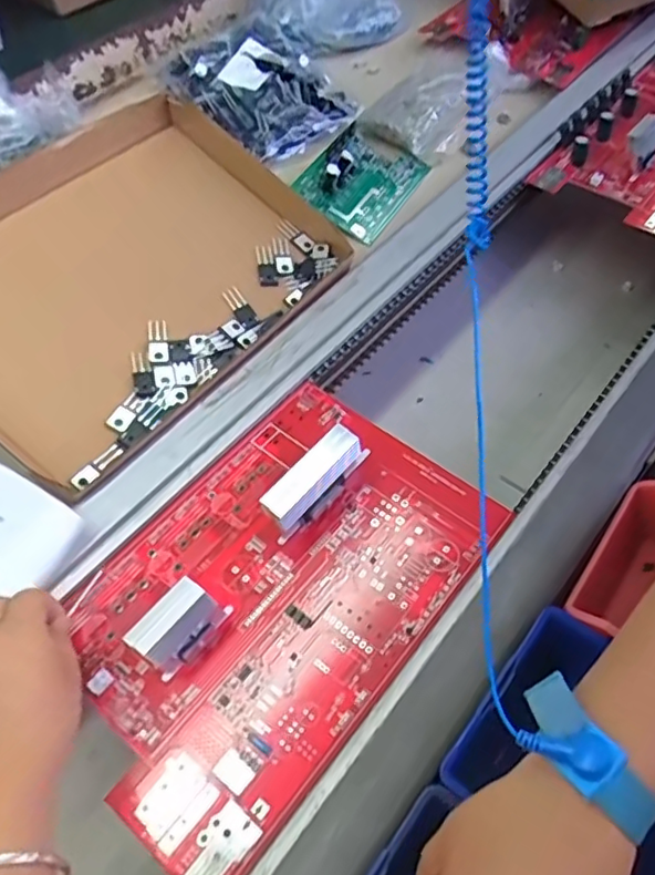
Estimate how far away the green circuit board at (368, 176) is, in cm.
62.3
